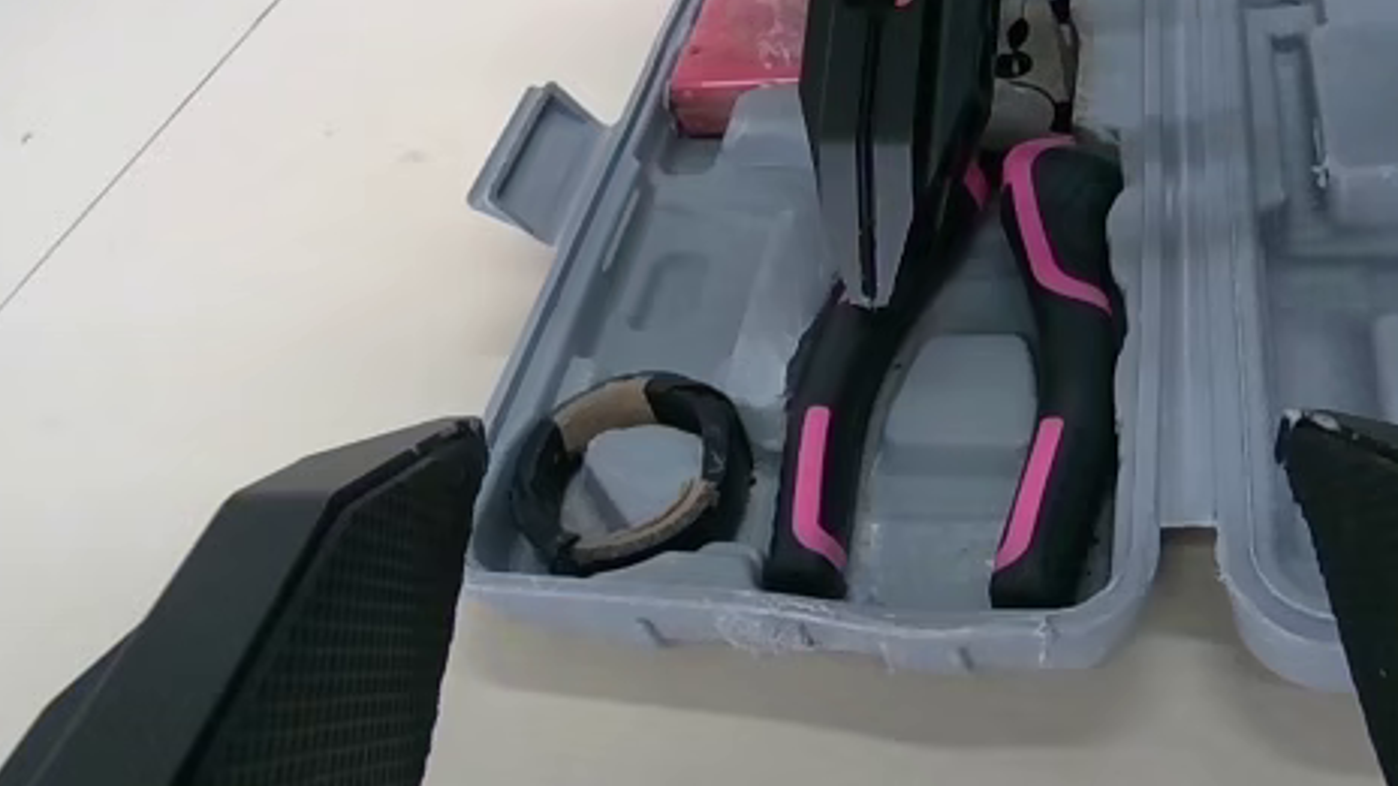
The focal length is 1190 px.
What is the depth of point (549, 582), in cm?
19.4
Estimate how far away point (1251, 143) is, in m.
0.23
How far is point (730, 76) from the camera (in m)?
0.28
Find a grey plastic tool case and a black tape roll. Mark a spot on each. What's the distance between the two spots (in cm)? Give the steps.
Grey plastic tool case: pixel (1345, 233), depth ≈ 21.4 cm
Black tape roll: pixel (634, 402), depth ≈ 22.6 cm
Difference in the image plane ≈ 13.5 cm
Depth difference = 22.6 - 21.4 = 1.2 cm
Straight-line distance = sqrt(difference in the image plane^2 + depth difference^2) = sqrt(13.5^2 + 1.2^2) = 13.6 cm
